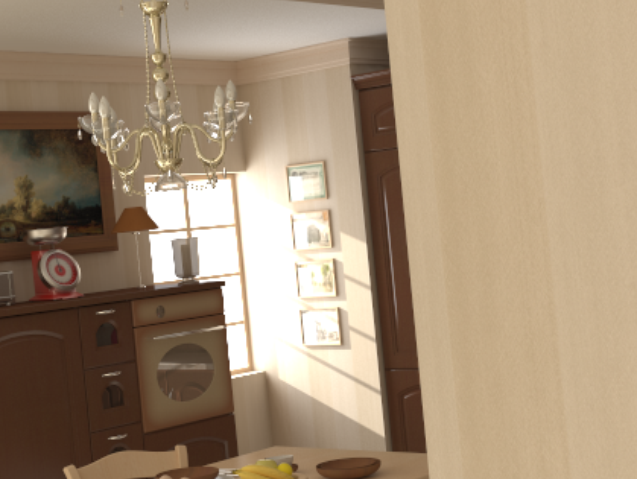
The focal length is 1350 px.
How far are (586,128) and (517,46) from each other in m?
0.13

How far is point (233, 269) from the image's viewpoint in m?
7.46

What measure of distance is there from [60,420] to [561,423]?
4.37 meters

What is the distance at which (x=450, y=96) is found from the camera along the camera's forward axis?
164cm

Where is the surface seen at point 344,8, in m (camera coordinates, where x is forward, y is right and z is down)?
(5.89, 0.11, -1.01)

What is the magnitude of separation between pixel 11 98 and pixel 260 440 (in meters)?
2.36

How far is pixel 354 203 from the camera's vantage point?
692cm

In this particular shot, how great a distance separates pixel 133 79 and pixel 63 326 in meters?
1.58

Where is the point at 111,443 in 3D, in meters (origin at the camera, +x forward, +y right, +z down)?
(5.89, -0.91, 0.89)

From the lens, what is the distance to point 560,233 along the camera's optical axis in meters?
1.56

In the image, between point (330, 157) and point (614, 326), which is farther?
point (330, 157)

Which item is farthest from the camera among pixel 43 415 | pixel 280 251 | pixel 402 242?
pixel 280 251

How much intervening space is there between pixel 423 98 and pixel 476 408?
39 centimetres

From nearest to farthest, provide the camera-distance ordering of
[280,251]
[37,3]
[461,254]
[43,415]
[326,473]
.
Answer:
[461,254] < [326,473] < [37,3] < [43,415] < [280,251]

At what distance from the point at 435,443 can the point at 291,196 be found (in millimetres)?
5524

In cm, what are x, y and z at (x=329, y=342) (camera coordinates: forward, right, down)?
(709, 5, 54)

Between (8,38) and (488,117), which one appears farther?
(8,38)

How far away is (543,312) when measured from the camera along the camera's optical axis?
158cm

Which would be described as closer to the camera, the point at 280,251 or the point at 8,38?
the point at 8,38

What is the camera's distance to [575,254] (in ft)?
5.09

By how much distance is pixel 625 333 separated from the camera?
1.52 m

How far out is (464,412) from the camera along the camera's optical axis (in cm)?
166

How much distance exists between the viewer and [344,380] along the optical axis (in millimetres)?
7046
